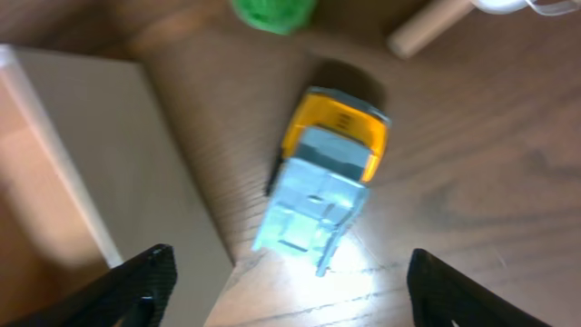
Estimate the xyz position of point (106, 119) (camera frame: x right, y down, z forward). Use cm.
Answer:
(-10.8, -2.6, 17.5)

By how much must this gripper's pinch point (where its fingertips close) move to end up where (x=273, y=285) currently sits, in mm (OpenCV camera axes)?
(-12, 72, 160)

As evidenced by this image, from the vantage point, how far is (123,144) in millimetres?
181

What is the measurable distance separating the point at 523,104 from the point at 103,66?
0.913ft

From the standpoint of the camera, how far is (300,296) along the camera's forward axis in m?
0.25

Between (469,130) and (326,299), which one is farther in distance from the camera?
(326,299)

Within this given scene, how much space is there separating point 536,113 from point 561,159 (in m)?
0.04

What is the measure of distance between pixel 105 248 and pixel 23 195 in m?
0.20

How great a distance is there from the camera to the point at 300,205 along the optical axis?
156 millimetres

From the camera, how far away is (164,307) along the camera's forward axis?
9.2cm

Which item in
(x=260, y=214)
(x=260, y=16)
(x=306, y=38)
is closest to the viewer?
(x=260, y=16)

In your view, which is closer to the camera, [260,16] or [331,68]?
[260,16]

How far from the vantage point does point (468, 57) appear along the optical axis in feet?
0.63

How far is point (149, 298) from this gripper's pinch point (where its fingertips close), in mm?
41

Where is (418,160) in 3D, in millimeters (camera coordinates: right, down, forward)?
(94, -1, 213)

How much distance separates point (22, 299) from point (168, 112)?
0.21m

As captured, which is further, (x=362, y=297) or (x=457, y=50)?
(x=362, y=297)

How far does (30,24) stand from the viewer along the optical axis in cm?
23.3

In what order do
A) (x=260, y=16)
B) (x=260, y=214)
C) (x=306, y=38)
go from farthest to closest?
(x=260, y=214)
(x=306, y=38)
(x=260, y=16)

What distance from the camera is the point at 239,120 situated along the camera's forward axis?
0.741 feet

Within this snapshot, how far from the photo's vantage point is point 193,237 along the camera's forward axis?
21.6 cm

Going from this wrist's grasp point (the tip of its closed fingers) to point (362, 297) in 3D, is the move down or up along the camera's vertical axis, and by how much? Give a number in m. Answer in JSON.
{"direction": "down", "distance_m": 0.078}

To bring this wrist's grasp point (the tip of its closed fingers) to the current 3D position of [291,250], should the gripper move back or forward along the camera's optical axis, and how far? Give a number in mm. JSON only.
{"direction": "forward", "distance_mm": 80}

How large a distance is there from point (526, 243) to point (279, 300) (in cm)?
19.8

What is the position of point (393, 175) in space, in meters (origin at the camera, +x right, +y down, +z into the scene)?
(0.078, 0.010, 0.218)

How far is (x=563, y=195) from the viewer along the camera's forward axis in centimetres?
20.4

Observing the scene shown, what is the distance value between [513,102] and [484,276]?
13.2 cm
